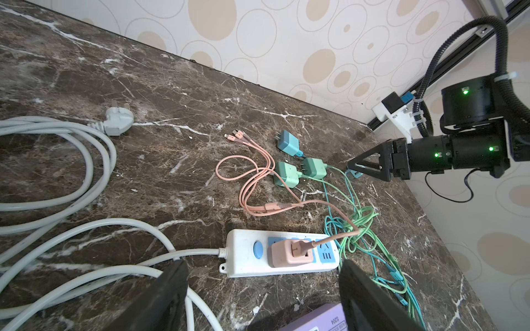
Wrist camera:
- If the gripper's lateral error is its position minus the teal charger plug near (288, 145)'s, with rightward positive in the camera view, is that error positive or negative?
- negative
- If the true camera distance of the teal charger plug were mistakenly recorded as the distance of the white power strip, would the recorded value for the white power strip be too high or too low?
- too high
